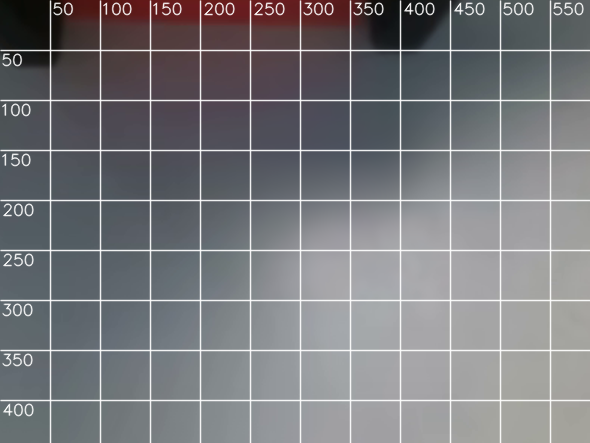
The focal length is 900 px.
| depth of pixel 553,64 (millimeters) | 118 |
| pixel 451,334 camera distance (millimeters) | 111 |
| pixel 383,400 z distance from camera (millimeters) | 109 |
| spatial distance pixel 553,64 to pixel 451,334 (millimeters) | 38 |
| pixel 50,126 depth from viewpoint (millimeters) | 112 |
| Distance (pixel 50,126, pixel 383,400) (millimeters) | 53 |
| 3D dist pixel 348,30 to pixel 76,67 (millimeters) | 35 |
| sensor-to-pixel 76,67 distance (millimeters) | 114 |
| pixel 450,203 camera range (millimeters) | 114 |
